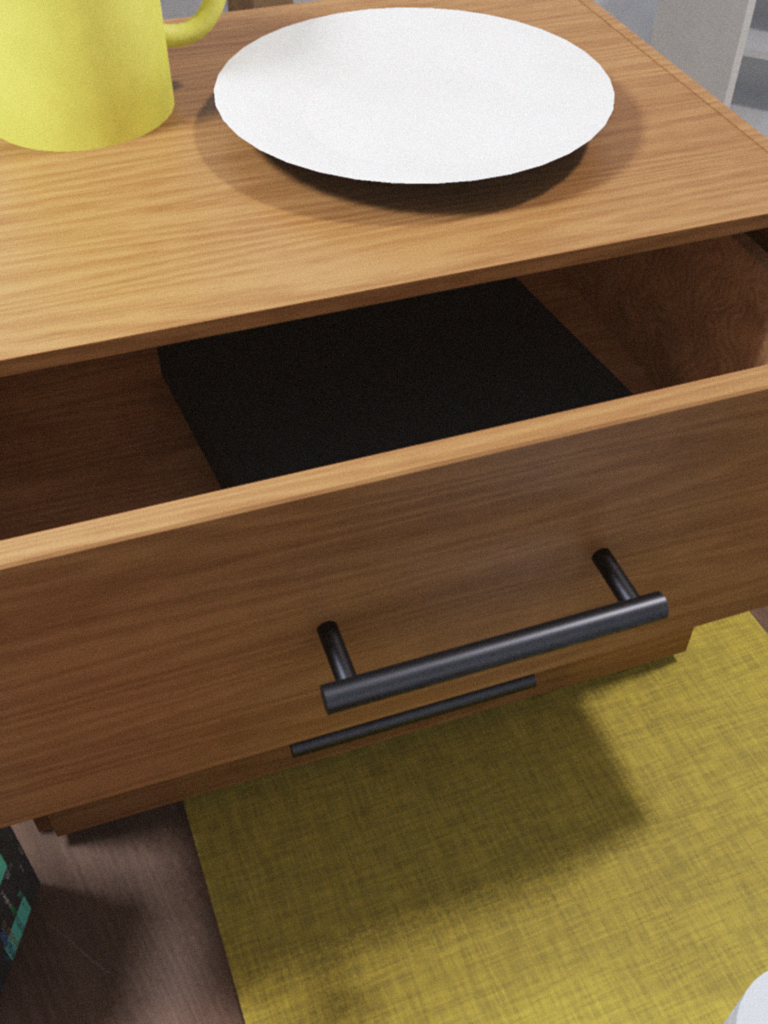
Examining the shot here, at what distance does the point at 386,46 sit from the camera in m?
0.534

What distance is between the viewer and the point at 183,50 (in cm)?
55.2

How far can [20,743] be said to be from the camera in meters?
0.374

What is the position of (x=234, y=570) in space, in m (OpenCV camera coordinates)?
(-0.050, 0.019, 0.348)

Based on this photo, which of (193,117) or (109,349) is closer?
(109,349)

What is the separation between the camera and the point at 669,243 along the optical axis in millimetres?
433

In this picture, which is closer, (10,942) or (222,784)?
(10,942)

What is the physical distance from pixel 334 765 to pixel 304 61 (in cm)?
38.1

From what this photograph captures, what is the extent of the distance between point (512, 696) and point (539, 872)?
10.3cm

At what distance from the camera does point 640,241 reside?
16.81 inches

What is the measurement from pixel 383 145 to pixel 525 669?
0.793ft

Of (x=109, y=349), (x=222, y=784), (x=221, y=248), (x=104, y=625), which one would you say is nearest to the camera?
(x=104, y=625)

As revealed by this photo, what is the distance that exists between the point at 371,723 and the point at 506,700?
123mm

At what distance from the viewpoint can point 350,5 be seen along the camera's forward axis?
59.6cm

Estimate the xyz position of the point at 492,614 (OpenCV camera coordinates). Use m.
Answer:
(0.043, 0.041, 0.416)

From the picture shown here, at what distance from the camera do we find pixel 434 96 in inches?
19.92

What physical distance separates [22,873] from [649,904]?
32.5 cm

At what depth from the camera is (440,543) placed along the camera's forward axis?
1.228ft

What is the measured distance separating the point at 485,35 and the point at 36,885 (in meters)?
0.500

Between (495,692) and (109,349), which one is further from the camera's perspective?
(495,692)

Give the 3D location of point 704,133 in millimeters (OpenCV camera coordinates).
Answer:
(150, -177, 489)

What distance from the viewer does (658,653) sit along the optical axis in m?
0.645

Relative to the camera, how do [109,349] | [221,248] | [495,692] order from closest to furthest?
[109,349] → [221,248] → [495,692]
